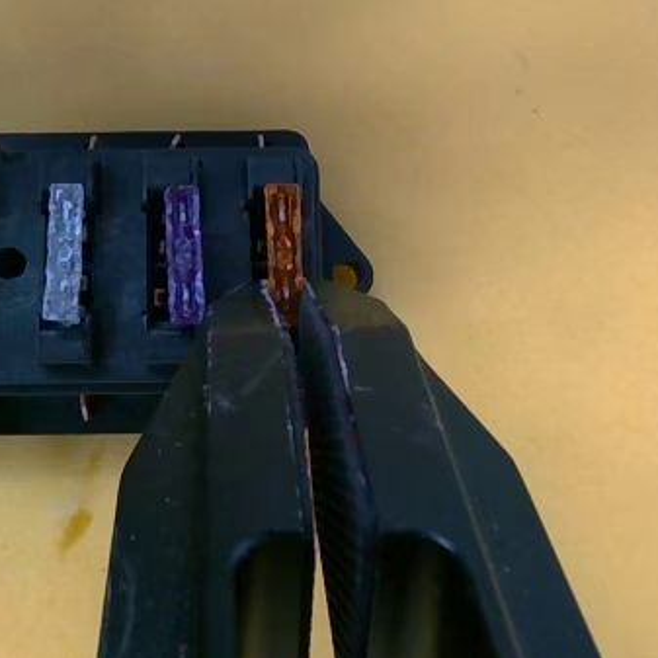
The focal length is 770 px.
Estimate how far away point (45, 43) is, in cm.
14.3
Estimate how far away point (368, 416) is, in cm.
6.7
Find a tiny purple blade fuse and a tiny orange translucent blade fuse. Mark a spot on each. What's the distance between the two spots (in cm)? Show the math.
Tiny purple blade fuse: pixel (182, 202), depth ≈ 10.9 cm
Tiny orange translucent blade fuse: pixel (286, 280), depth ≈ 10.6 cm
Difference across the image ≈ 1.8 cm
Depth difference = 10.9 - 10.6 = 0.3 cm
Total distance = √(difference across the image² + depth difference²) = √(1.8² + 0.3²) = 1.8 cm
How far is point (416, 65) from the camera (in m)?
0.141
